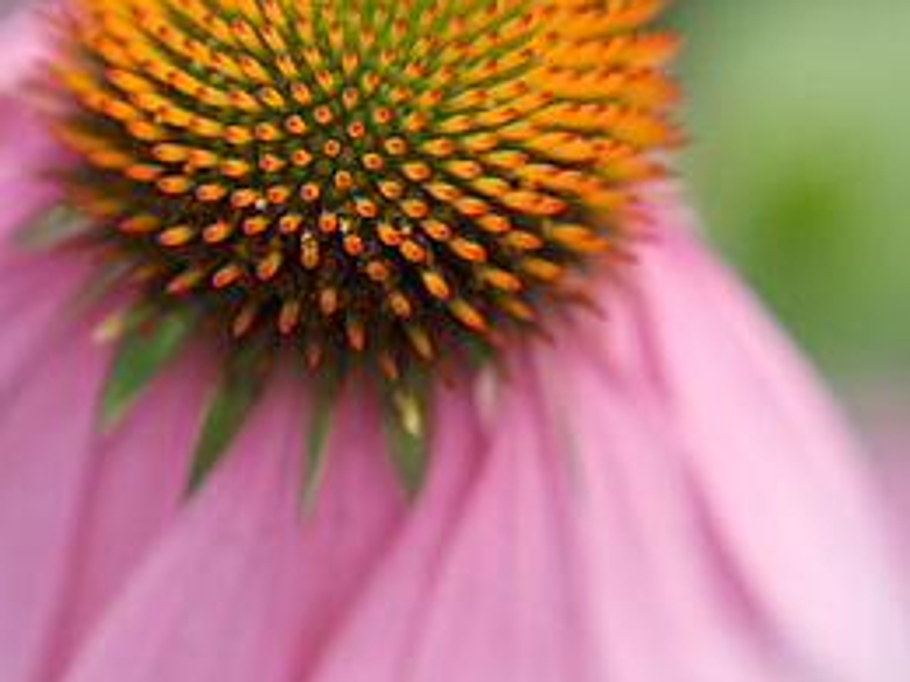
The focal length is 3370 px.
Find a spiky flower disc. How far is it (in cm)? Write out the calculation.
Location: (362, 75)
Edge pixels: (54, 82), (663, 75)
Apparent size = √((663 − 54)² + (82 − 75)²) = 609 px
True size ≈ 3.2 cm
Depth = focal length × true size / apparent size = 3370 × 3.2 / 609 = 17.7 cm
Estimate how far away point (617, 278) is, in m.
0.183
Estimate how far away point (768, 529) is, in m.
0.178
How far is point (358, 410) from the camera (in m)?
0.181
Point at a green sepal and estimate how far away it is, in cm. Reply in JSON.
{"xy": [316, 438], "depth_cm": 18.6}
